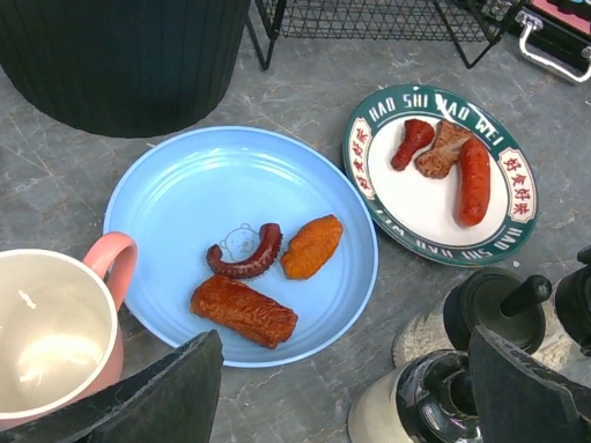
Q1. Which side edge of the frame is the mug farthest from: right or left?
A1. right

Q2. If you cropped rows off the bottom of the photo one at a time, which of the shaker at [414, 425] or the mug would disappear first?
A2. the shaker

Q3. If this photo were printed on thin paper and viewed from the front, which side would the mug be on, right or left?
A3. left

Q4. Is less or more of the shaker found on the photo's right half than on its left half?
A4. more

Q5. Taking the top-left corner as the origin, which would have the minimum y pixel coordinate, the mug or the shaker?
A5. the mug

